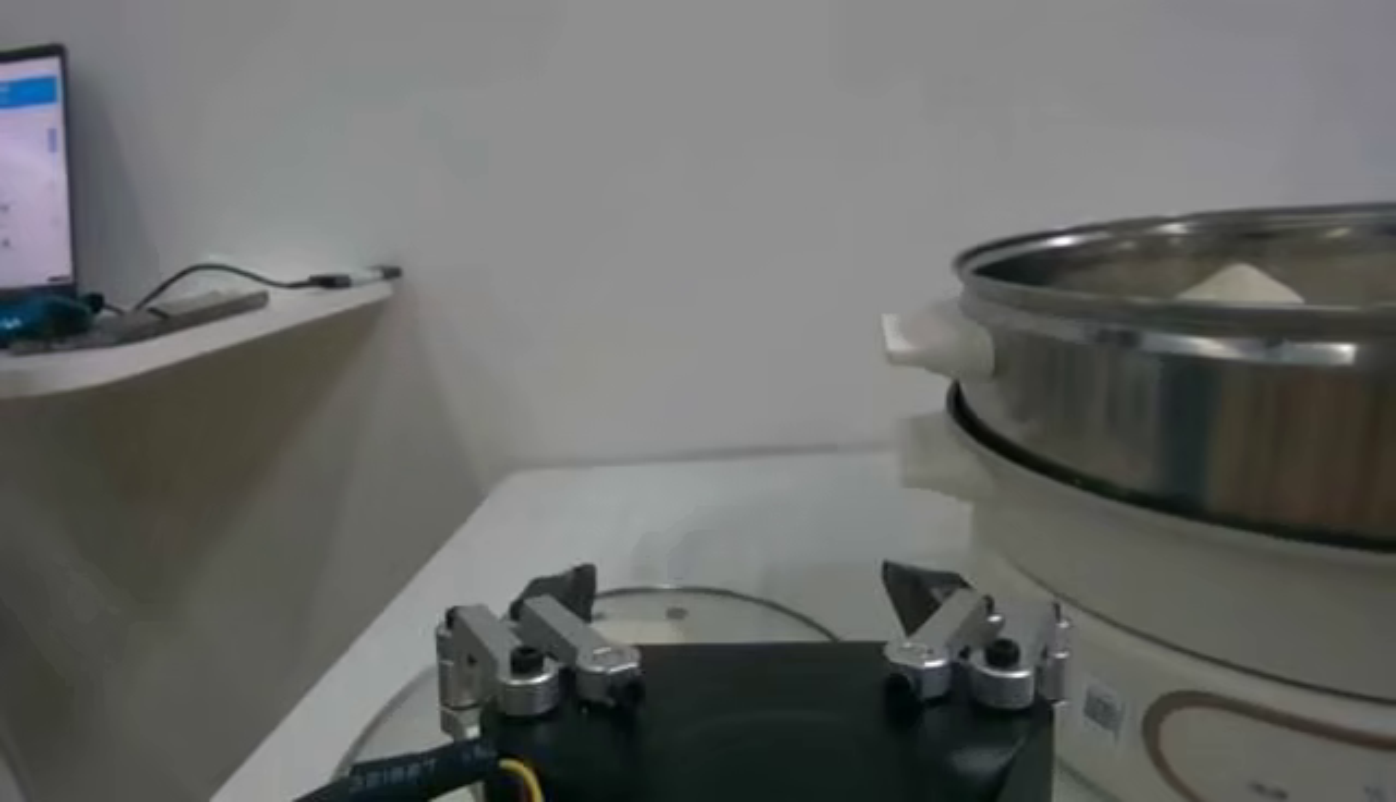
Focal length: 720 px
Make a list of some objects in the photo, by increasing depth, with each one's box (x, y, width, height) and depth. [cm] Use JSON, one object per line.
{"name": "white electric steamer pot", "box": [883, 207, 513, 595], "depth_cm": 23.3}
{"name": "white food piece", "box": [1176, 264, 128, 41], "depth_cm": 36.6}
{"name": "white wall shelf", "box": [0, 281, 393, 120], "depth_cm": 41.2}

